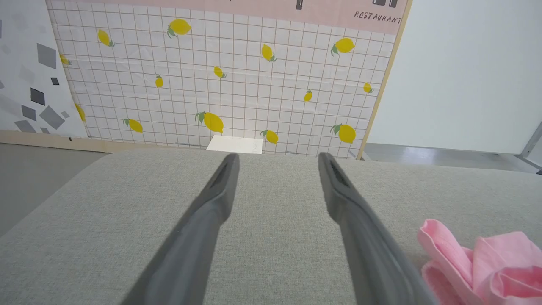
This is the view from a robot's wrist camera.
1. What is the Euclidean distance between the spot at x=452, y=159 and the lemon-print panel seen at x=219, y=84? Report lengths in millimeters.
1380 millimeters
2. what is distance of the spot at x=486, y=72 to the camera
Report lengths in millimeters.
950 millimeters
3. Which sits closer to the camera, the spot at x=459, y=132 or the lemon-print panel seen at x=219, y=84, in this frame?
The lemon-print panel seen at x=219, y=84
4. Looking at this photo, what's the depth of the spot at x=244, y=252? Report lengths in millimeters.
218 millimeters
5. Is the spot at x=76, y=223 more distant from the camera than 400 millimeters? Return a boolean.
False
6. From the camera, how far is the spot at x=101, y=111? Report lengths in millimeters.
861 millimeters
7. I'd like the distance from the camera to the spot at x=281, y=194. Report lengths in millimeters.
304 millimeters
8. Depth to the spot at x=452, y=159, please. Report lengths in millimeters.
1192 millimeters
